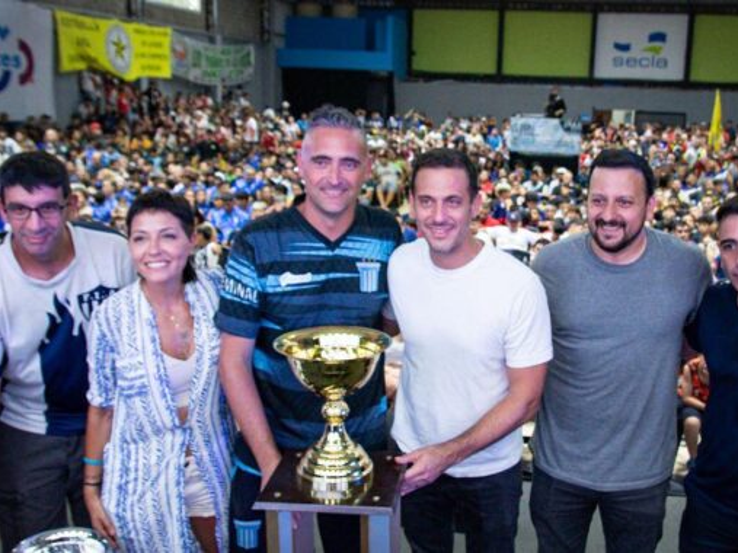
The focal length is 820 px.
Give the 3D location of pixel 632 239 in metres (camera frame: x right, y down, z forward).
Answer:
(0.73, -0.10, 2.28)

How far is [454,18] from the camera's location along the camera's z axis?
29.0m

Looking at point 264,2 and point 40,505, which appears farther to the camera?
point 264,2

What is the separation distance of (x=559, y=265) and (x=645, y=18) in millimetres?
28450

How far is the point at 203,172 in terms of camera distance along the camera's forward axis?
14.7m

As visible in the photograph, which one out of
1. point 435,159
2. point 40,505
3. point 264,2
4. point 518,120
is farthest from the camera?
point 264,2

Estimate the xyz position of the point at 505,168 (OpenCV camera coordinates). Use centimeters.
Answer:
(300, -237, 1797)

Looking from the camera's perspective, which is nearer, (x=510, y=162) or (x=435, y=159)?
(x=435, y=159)

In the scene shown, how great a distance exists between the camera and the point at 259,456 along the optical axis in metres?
2.18

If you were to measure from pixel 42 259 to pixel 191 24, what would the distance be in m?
21.5

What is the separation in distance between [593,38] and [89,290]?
2830 cm

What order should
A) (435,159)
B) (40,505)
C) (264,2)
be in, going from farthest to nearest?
1. (264,2)
2. (40,505)
3. (435,159)

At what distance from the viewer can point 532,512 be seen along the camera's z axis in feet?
8.40

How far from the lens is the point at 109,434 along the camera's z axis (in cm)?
233

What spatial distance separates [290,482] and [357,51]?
85.7 ft

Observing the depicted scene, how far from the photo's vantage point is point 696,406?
506 centimetres

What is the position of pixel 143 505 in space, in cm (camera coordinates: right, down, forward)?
(-62, 63, 228)

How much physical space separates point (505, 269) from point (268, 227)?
25.6 inches

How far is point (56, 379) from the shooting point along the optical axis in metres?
2.49

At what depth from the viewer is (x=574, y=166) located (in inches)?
656

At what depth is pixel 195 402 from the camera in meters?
2.27

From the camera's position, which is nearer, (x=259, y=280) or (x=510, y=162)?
(x=259, y=280)

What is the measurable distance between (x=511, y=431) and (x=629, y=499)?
48 centimetres
